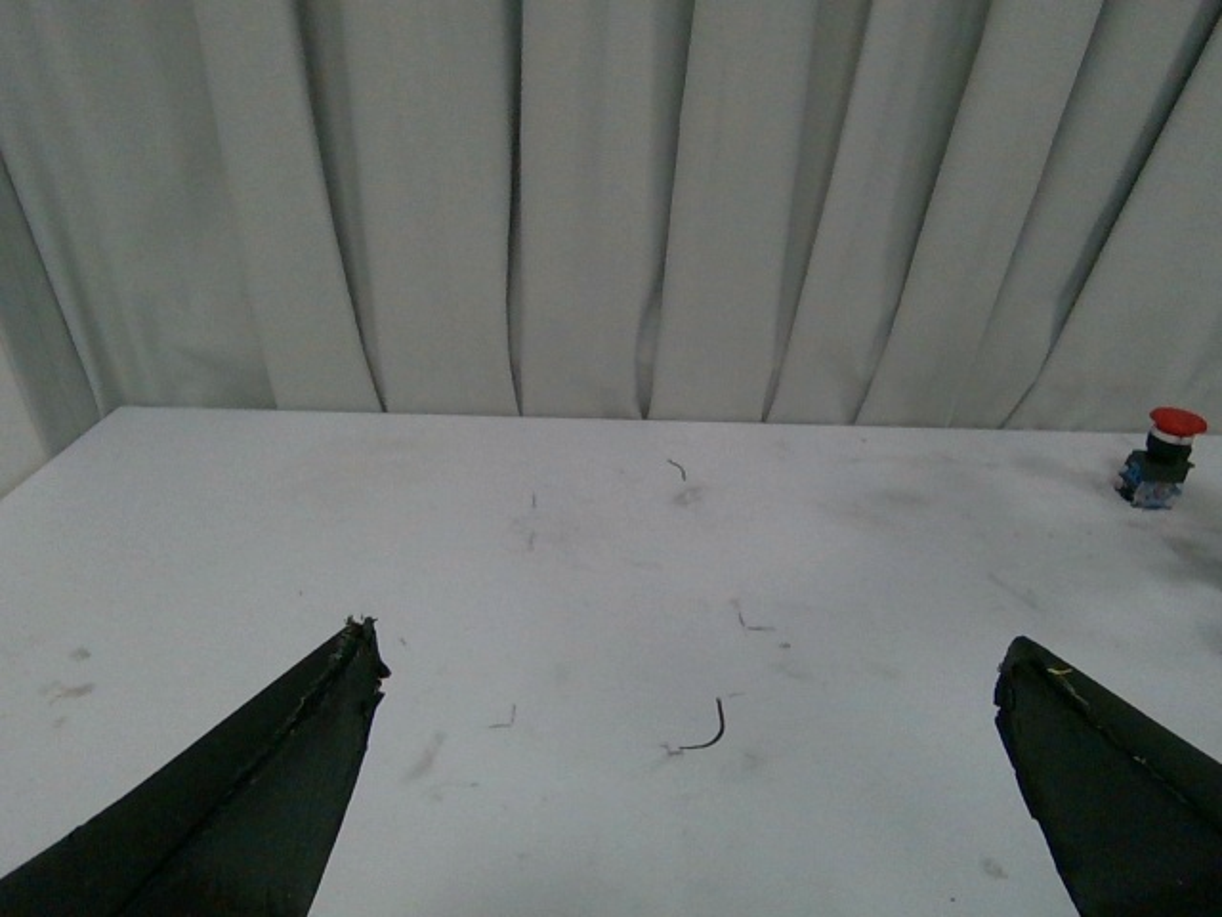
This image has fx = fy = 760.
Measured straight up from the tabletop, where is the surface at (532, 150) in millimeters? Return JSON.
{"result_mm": 237}
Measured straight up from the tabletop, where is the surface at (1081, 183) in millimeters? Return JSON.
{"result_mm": 230}
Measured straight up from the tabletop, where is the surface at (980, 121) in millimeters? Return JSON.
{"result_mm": 270}
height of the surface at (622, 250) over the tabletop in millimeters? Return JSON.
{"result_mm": 164}
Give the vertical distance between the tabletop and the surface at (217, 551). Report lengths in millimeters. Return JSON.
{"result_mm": 0}
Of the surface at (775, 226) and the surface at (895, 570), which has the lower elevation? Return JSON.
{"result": "surface at (895, 570)"}
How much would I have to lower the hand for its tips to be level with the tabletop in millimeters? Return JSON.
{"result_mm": 254}
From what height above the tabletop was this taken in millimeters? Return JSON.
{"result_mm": 325}
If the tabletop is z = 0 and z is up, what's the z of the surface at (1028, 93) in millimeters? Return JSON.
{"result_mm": 290}
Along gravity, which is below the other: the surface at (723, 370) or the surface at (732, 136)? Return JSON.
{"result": "surface at (723, 370)"}
